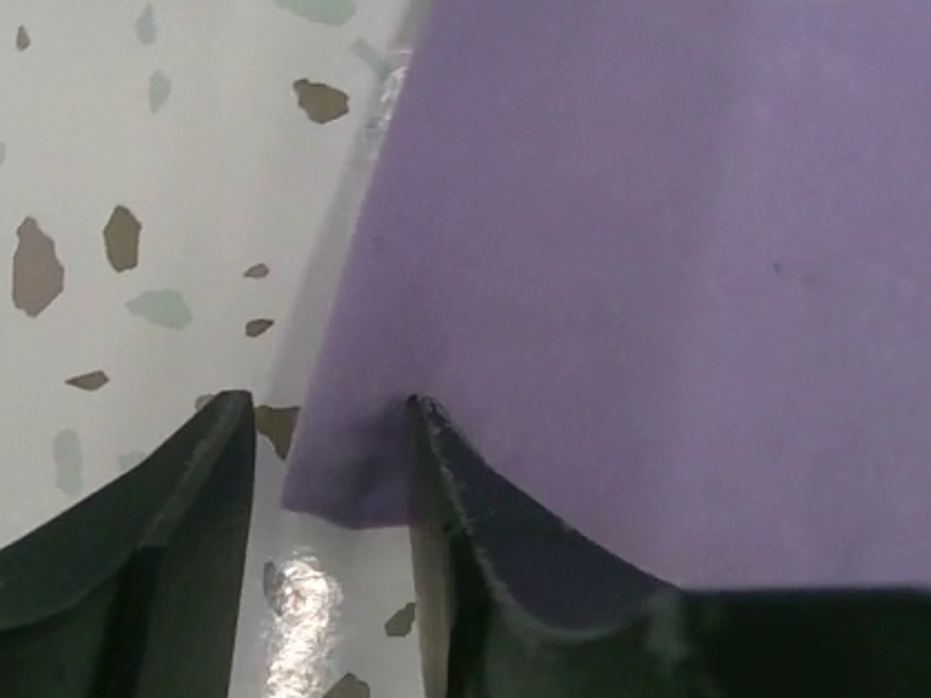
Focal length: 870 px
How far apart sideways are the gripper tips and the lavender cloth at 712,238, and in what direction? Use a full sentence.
The left/right gap between the gripper fingers and the lavender cloth at 712,238 measures 7 centimetres to the right.

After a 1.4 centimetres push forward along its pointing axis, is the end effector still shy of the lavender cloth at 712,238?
yep

